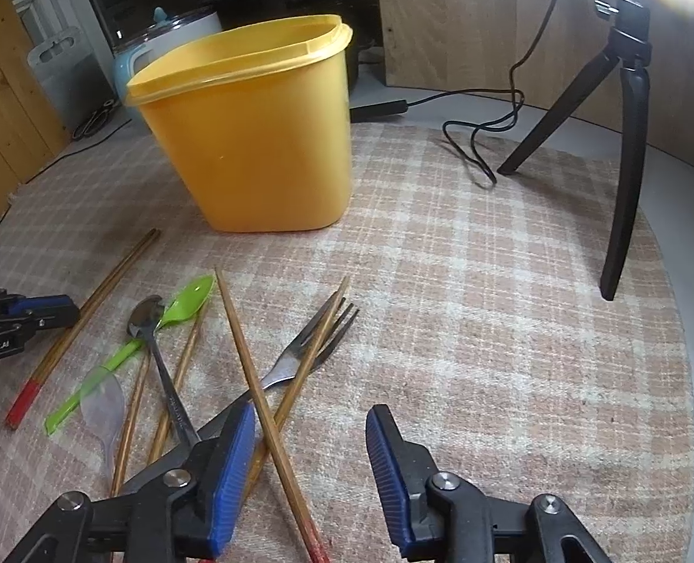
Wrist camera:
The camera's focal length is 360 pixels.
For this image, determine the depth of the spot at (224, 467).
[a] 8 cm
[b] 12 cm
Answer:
[a] 8 cm
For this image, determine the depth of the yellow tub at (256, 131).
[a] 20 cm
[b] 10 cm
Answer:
[a] 20 cm
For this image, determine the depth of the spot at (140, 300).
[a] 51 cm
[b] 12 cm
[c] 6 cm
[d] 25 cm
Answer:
[d] 25 cm
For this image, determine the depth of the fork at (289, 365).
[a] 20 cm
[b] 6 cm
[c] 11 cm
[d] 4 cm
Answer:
[a] 20 cm
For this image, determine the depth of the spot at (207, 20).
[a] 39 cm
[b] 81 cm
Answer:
[a] 39 cm
